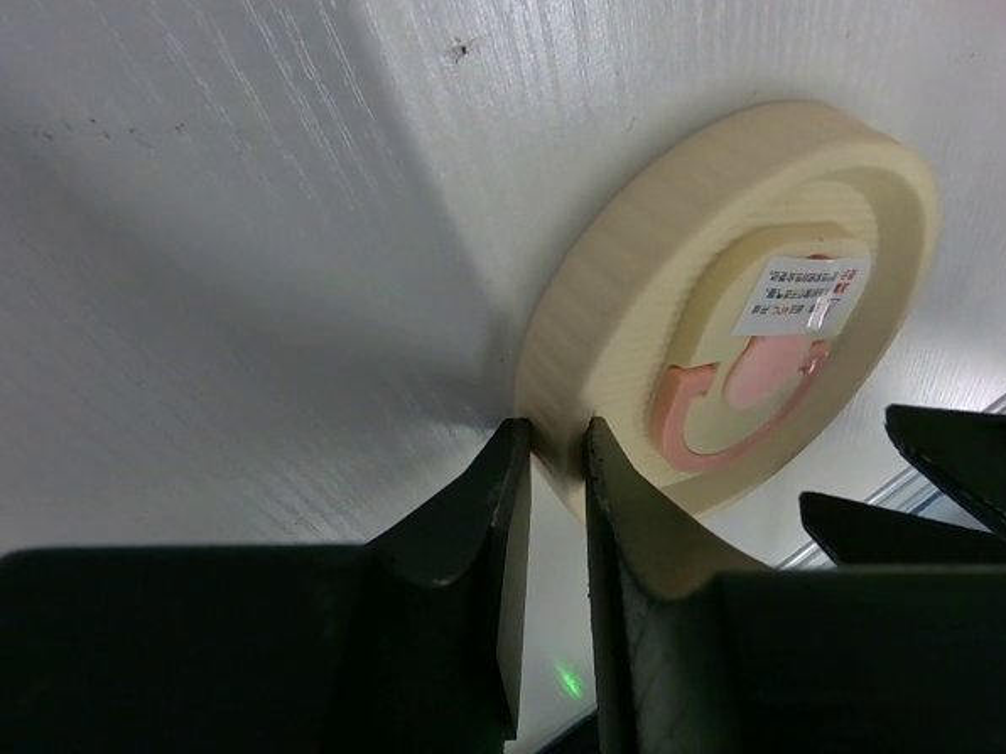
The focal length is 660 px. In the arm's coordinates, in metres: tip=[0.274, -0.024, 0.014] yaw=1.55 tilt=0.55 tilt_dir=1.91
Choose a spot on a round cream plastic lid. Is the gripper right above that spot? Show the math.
Round cream plastic lid: pixel (785, 181)
Spot straight below the gripper: (552, 435)
Error right in the picture ~ 0.043 m
Error up in the picture ~ 0.055 m
Picture right, in the arm's axes = (cos(yaw), sin(yaw)) = (cos(1.55), sin(1.55)) = (0.021, 1.000)
Picture up, in the arm's axes = (-sin(yaw), cos(yaw)) = (-1.000, 0.021)
Move = error right * picture right + error up * picture up = 0.043 * (0.021, 1.000) + 0.055 * (-1.000, 0.021) = (-0.054, 0.044) m
New position = tip + move = (0.274, -0.024) + (-0.054, 0.044) = (0.220, 0.020) m
Distance to move = sqrt((-0.054)**2 + 0.044**2) = 0.070 m
Lined up (within 0.02 m)? 0.070 >= 0.02, so no
